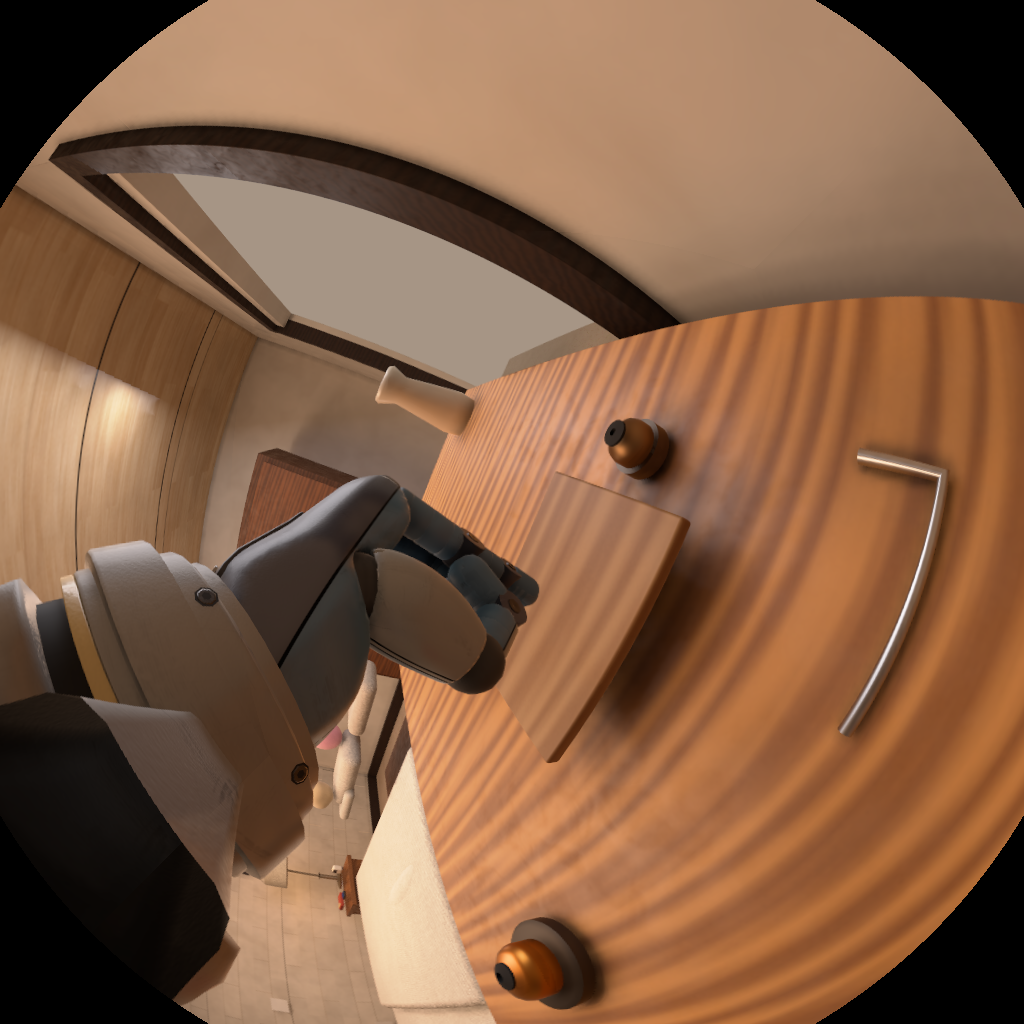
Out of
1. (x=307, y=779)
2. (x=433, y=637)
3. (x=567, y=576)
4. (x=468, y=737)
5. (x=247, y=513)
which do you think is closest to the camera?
(x=307, y=779)

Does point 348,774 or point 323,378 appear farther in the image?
point 323,378

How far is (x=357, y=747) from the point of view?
204.2 cm

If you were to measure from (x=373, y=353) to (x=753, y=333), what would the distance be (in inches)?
86.24

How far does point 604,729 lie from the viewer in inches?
7.76

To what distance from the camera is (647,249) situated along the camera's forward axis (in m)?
0.334

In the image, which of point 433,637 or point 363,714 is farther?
point 363,714

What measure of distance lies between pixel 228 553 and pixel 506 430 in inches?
145.37

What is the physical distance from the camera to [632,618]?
0.543ft

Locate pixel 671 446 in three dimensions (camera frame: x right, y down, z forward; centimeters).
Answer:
(11.2, -4.6, 23.3)

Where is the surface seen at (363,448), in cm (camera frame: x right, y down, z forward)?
(-137.8, -58.9, 310.1)

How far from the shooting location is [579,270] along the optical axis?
39.4 centimetres

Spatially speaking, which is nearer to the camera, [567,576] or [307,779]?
[307,779]

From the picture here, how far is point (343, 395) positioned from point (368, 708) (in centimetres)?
260.9

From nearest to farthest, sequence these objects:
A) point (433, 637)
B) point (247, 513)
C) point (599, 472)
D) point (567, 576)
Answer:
point (433, 637) → point (567, 576) → point (599, 472) → point (247, 513)

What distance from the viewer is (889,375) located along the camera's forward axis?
0.095 metres

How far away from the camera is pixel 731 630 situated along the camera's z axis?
151 mm

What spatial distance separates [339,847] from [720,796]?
5139 mm

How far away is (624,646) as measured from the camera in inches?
6.56

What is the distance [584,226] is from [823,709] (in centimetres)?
50.2

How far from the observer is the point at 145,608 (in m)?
0.027

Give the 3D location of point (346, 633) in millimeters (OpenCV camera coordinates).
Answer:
(-32, 24, 62)

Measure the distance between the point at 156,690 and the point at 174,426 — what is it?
9.623 feet
